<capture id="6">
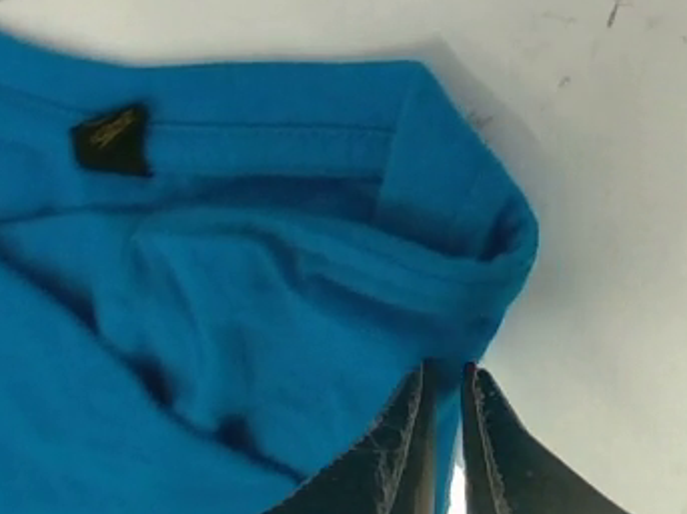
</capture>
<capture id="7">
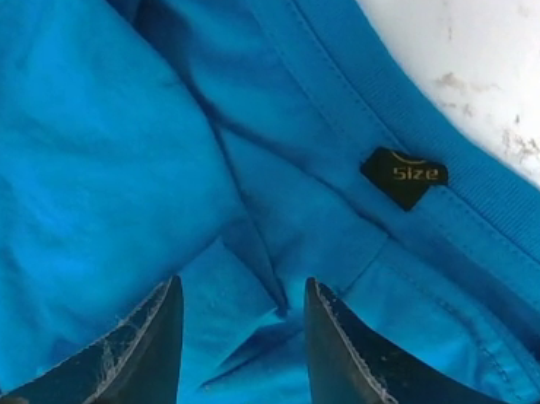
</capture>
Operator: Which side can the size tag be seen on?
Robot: right
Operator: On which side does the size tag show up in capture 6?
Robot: left
